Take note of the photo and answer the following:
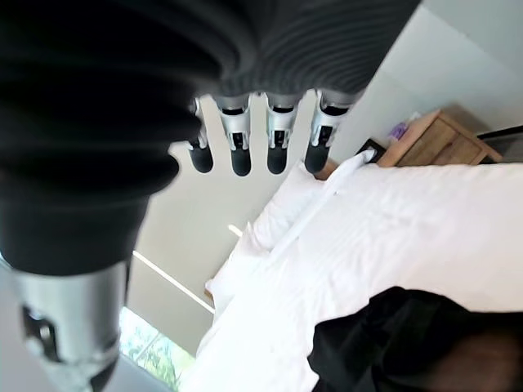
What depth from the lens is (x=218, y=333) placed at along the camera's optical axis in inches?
51.11

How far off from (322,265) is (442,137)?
1.078 meters

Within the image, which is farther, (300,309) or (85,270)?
(300,309)

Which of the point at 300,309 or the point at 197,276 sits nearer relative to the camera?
the point at 300,309

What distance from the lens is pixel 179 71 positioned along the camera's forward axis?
0.053 meters

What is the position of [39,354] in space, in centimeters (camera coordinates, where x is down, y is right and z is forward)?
(3.5, -5.1, 6.2)

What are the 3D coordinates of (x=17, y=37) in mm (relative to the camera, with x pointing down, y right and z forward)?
(-27, -36, 40)

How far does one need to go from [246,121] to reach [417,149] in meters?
1.453

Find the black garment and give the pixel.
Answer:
[409,343]

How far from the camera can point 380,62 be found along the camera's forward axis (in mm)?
82

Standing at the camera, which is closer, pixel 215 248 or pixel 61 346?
pixel 61 346

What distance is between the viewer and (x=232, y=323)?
1147 mm

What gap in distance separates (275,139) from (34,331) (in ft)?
0.482

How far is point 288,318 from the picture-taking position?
2.086 ft

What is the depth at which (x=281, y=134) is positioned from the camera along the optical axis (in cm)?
16.3

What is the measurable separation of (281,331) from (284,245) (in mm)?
709

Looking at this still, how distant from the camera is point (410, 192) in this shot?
0.520 meters

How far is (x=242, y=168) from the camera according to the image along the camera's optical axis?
0.196 meters
